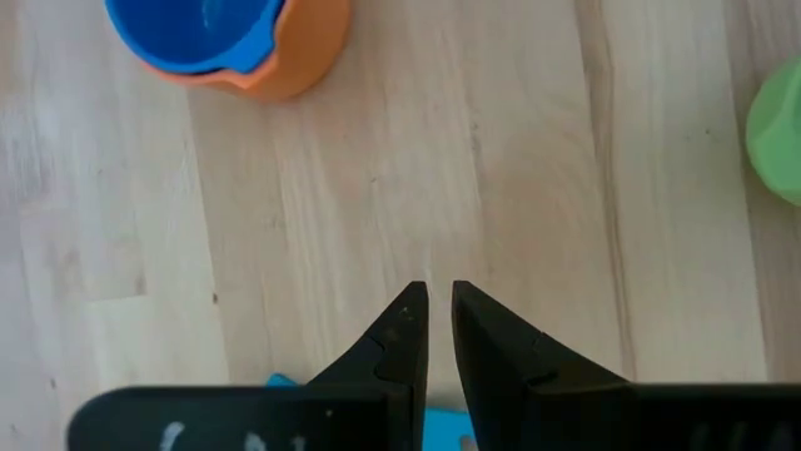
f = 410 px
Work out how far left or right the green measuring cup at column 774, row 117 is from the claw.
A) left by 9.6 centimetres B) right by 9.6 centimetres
B
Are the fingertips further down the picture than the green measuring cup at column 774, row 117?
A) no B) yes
B
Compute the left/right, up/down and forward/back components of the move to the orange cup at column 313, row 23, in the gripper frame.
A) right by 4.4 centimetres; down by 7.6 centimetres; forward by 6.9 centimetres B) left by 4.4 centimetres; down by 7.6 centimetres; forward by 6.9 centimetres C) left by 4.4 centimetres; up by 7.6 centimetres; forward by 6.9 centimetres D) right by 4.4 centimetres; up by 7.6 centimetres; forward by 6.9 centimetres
C
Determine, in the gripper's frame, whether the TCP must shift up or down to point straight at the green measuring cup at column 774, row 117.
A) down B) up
B
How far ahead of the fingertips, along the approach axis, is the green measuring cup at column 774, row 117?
2.3 centimetres
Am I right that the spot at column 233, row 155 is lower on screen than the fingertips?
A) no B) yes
A
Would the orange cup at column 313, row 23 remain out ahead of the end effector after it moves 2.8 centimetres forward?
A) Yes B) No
A
